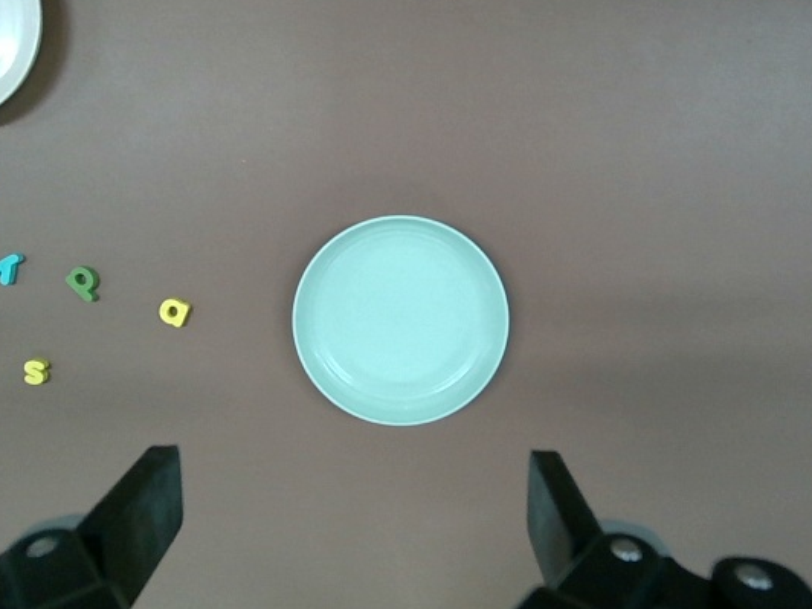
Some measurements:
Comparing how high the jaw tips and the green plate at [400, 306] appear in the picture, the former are lower.
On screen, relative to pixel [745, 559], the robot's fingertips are higher.
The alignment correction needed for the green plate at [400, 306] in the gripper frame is 16 millimeters to the right and 41 millimeters down.
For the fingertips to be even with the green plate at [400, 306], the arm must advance 395 millimeters.
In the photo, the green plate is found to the right of the gripper.
